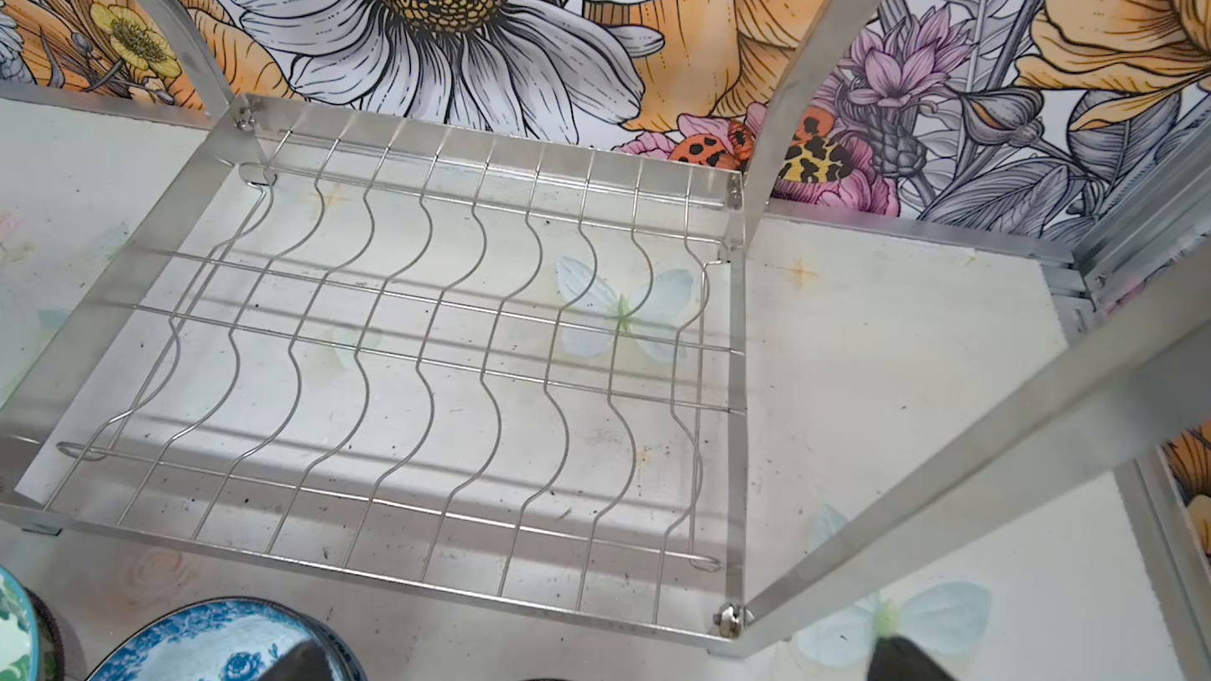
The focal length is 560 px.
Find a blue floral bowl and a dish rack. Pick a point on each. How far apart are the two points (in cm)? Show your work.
Blue floral bowl: pixel (172, 678), depth ≈ 23.5 cm
Dish rack: pixel (395, 363), depth ≈ 37.4 cm
Difference across the image ≈ 12.7 cm
Depth difference = 37.4 − 23.5 = 13.9 cm
Total distance = √(difference across the image² + depth difference²) = √(12.7² + 13.9²) = 18.8 cm
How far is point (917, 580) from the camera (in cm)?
32.7
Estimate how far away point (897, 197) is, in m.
0.494
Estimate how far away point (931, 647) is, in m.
0.309
